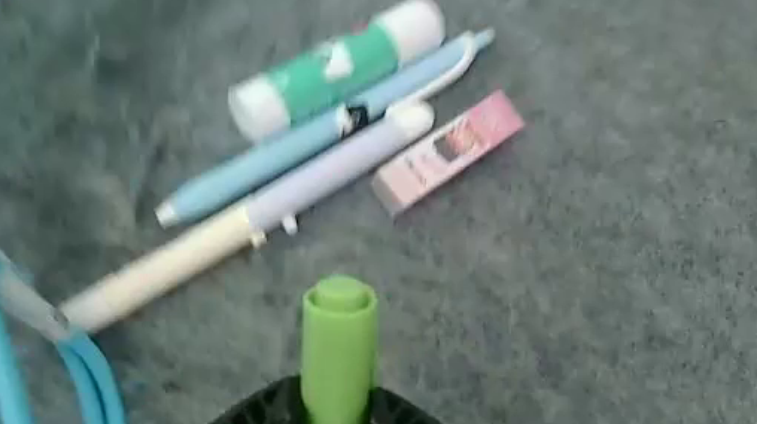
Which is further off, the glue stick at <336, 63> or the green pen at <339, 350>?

The glue stick is further.

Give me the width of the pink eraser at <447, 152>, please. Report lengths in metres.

Best guess: 0.017 metres.

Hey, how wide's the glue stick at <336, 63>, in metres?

Something like 0.020 metres.

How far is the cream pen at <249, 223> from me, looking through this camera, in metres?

I'd say 0.217 metres.

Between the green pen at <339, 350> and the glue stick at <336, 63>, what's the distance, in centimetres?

Roughly 13.9 centimetres in a straight line.

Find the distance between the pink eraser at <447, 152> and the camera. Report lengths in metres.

Its depth is about 0.235 metres.

